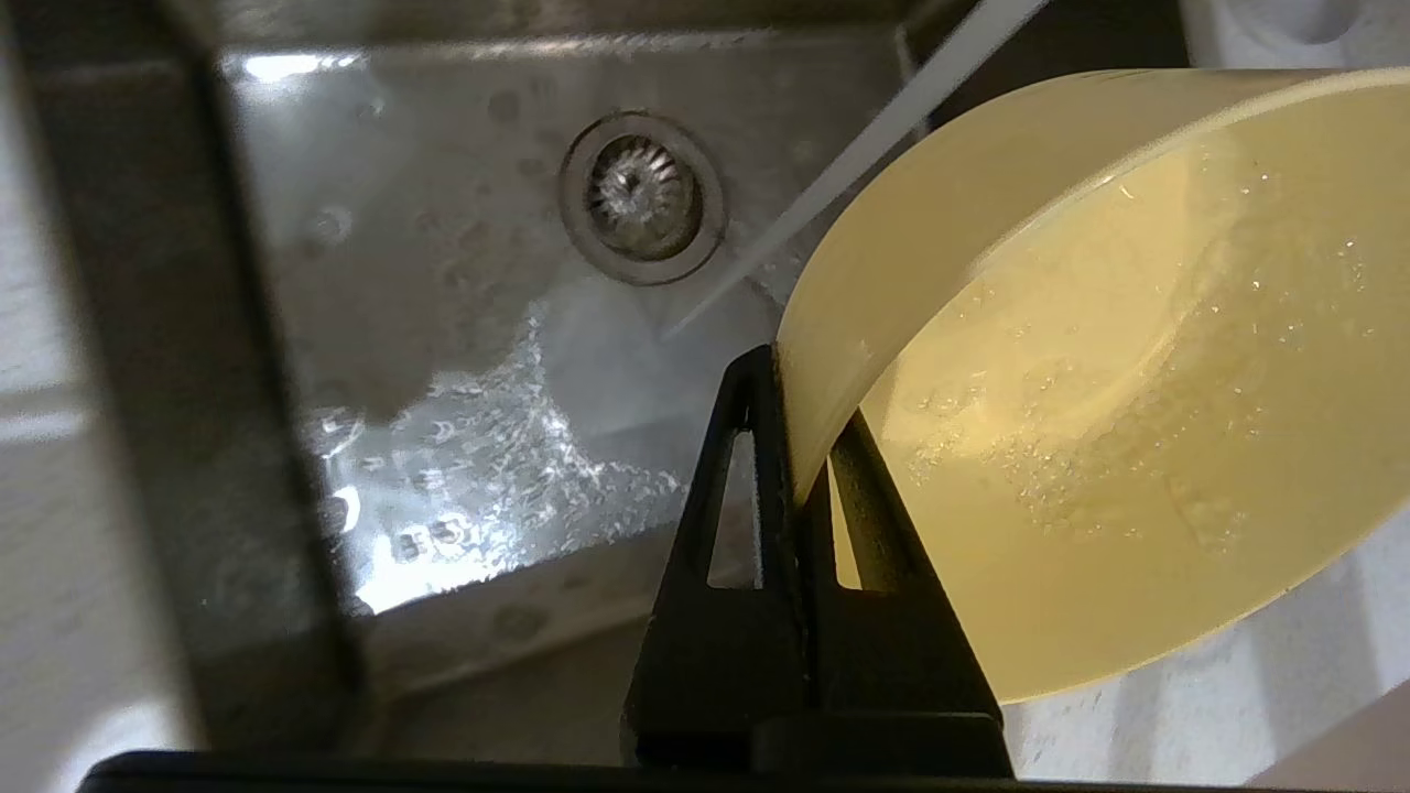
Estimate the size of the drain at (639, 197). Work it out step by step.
Actual size ~ 11.5 cm
Opposite edges: (592, 127), (689, 272)
Apparent size = sqrt((689 - 592)**2 + (272 - 127)**2) = 174 px
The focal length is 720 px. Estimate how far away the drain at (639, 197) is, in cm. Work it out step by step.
Distance from the camera = focal length * actual size / apparent size = 720 * 11.5 / 174 = 47.6 cm
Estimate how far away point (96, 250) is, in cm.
21.6
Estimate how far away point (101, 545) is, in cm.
19.8
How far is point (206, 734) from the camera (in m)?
0.217
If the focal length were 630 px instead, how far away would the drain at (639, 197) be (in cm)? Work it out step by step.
Distance from the camera = focal length * actual size / apparent size = 630 * 11.5 / 174 = 41.6 cm
